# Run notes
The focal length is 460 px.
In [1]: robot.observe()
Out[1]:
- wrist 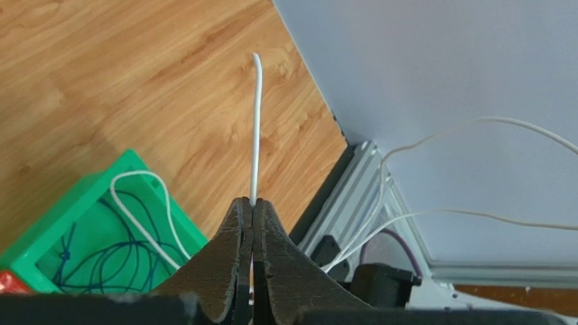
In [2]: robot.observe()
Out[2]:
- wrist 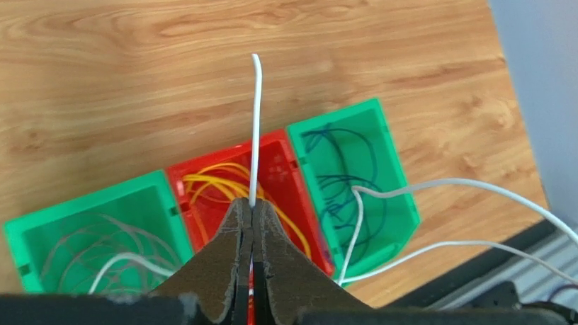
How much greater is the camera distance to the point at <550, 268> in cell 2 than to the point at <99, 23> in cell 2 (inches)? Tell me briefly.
Something like 11.3 in.
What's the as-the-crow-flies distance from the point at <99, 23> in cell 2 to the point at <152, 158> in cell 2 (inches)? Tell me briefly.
~5.5 in
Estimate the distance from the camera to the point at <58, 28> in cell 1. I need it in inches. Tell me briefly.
Roughly 15.5 in from the viewpoint.
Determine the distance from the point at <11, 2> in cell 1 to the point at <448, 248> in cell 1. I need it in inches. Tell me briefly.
Looks like 30.8 in.
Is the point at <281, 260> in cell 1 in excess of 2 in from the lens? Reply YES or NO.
YES.
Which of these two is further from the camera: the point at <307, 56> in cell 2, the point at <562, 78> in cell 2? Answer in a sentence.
The point at <562, 78> in cell 2, it's more distant.
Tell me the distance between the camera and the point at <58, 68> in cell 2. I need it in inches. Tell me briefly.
About 15.7 in.
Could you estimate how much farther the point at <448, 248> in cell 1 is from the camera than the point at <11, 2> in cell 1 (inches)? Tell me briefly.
Approximately 19.9 in.
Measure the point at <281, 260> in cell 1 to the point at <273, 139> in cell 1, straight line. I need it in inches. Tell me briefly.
Best guess: 20.1 in.
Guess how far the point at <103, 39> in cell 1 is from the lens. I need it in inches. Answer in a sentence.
That's 16.8 in.
